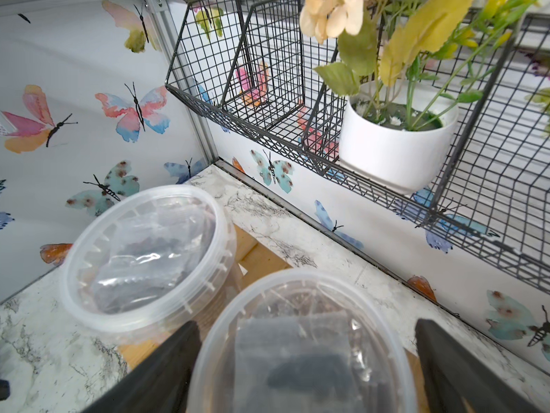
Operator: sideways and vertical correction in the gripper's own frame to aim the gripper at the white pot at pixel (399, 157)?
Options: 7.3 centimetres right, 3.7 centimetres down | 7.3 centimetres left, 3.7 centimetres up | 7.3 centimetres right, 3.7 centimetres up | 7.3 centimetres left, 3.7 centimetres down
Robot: 7.3 centimetres right, 3.7 centimetres up
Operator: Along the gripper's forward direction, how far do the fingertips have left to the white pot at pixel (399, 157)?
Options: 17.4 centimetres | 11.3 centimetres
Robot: 11.3 centimetres
